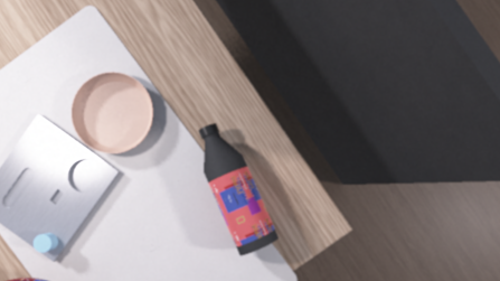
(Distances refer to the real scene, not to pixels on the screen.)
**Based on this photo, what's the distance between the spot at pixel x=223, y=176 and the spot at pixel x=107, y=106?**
~23.2 centimeters

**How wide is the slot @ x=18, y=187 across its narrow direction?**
~2.1 centimeters

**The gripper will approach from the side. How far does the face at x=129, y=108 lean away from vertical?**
~90 degrees

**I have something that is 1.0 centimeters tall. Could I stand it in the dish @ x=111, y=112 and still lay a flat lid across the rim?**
yes

